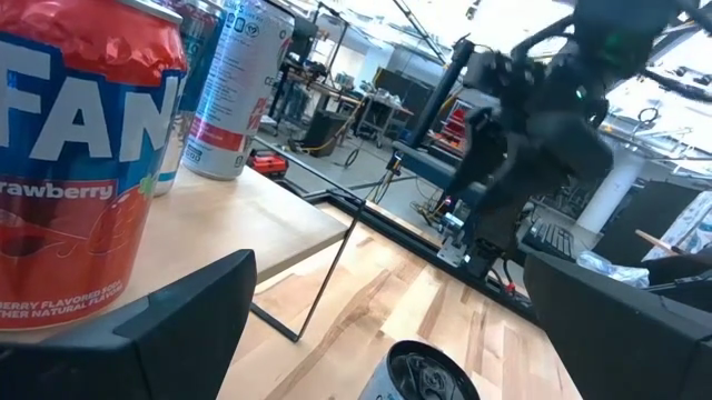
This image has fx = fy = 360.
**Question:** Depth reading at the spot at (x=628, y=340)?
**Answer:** The spot at (x=628, y=340) sits about 0.07m away.

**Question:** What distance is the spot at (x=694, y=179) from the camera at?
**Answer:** 4.39m or so.

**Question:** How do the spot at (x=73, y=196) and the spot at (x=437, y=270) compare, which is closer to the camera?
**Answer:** The spot at (x=73, y=196) is closest.

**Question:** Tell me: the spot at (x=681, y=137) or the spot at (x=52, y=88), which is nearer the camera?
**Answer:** It looks like the spot at (x=52, y=88) is nearer.

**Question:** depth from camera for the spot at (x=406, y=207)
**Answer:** Around 4.23m.

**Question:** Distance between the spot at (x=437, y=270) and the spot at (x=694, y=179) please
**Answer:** Roughly 5.40m in a straight line.

